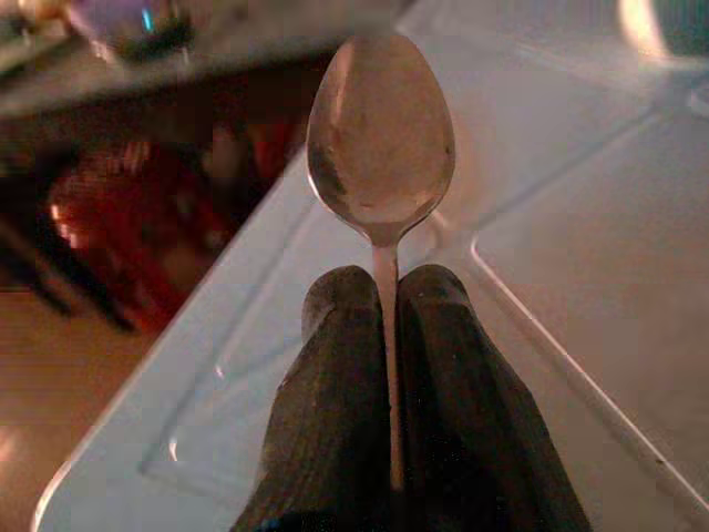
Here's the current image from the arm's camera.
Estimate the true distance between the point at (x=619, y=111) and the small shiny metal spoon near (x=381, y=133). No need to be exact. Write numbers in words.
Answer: five inches
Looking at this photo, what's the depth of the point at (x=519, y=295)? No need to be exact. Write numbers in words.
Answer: five inches
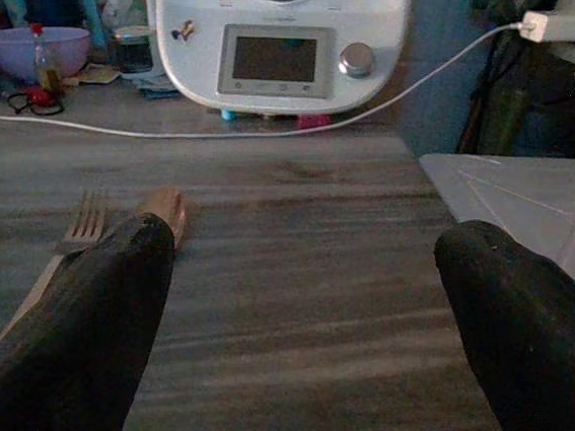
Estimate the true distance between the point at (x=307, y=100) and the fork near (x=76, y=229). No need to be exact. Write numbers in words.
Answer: ten inches
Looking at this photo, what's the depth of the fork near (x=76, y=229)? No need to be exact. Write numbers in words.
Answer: ten inches
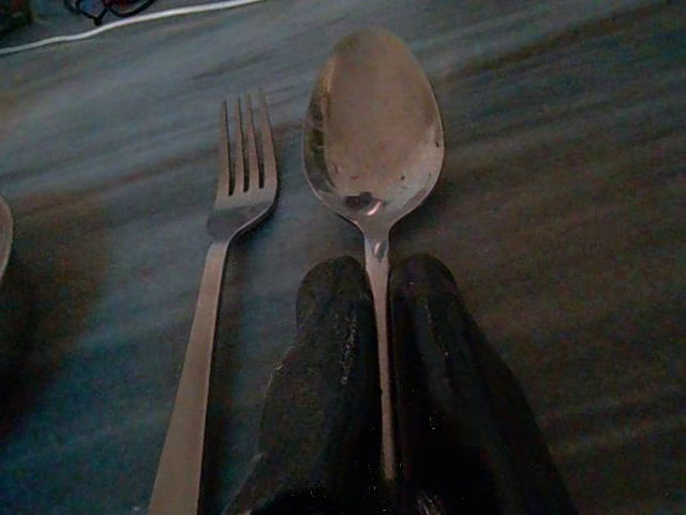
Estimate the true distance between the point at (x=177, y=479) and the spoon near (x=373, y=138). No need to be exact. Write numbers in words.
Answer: four inches
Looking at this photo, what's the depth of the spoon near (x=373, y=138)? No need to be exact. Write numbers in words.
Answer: five inches
